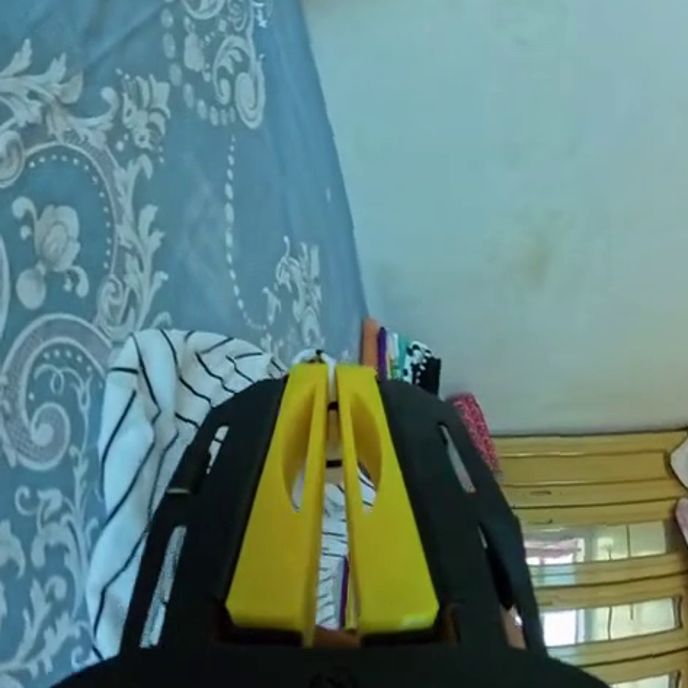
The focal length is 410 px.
Of the surface at 60,525 and the surface at 88,438, the lower depth value goes to the surface at 60,525.
Depth-wise, of the surface at 53,205 and the surface at 338,134, the nearer is the surface at 53,205.
Depth comparison of the surface at 24,297 and the surface at 639,664: the farther is the surface at 639,664.
